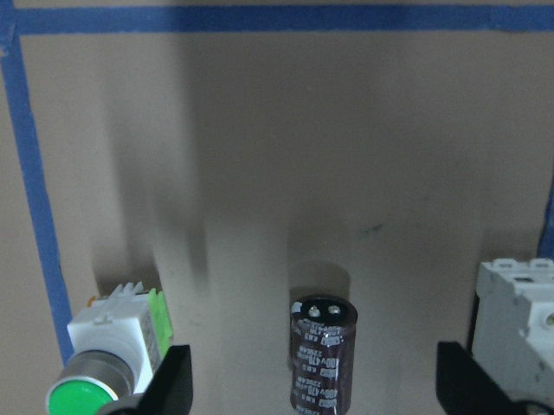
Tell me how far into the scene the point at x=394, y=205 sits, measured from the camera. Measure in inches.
7.4
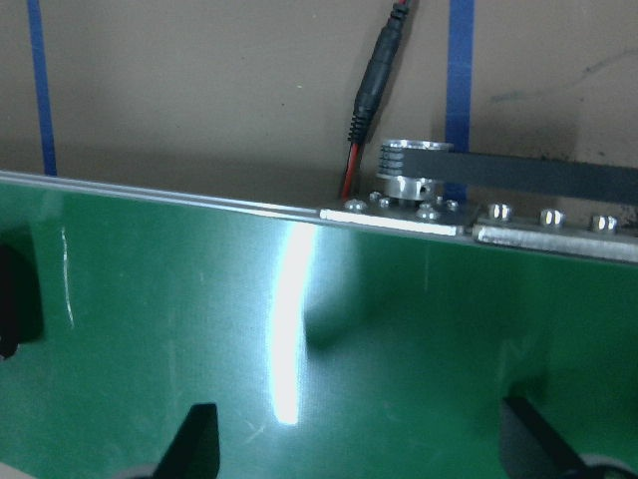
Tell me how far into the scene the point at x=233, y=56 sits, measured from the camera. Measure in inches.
9.1
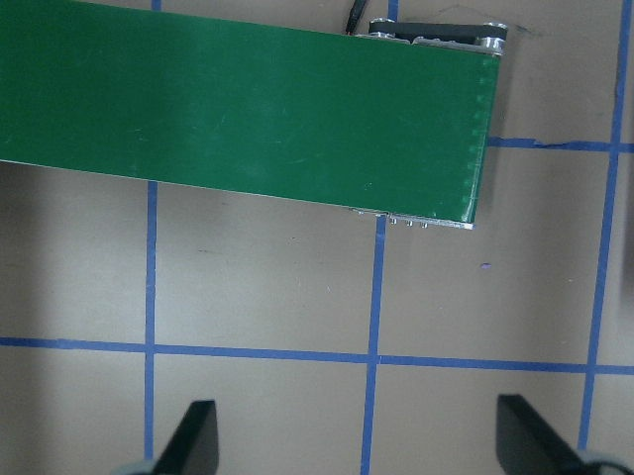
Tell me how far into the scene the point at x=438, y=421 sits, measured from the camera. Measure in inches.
20.0
